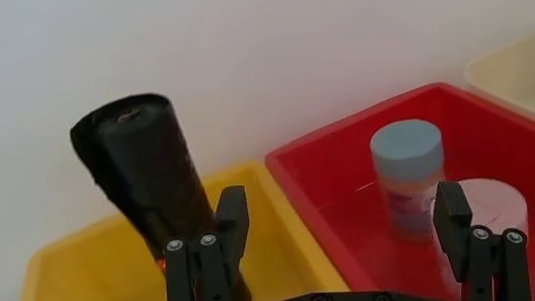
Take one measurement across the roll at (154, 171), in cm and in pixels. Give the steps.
Physical size ≈ 5.0 cm
Edge pixels: (111, 200), (188, 149)
Size in the image = √((188 − 111)² + (200 − 149)²) = 92 px
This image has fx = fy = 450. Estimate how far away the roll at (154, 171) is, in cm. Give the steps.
Depth = focal length × physical size ÷ size in the image = 450 × 5.0 ÷ 92 = 24.5 cm
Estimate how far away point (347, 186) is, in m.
0.40
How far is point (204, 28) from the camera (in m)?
0.34
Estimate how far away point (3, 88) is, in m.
0.29
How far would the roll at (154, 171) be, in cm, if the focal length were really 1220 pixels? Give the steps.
Depth = focal length × physical size ÷ size in the image = 1220 × 5.0 ÷ 92 = 66.3 cm
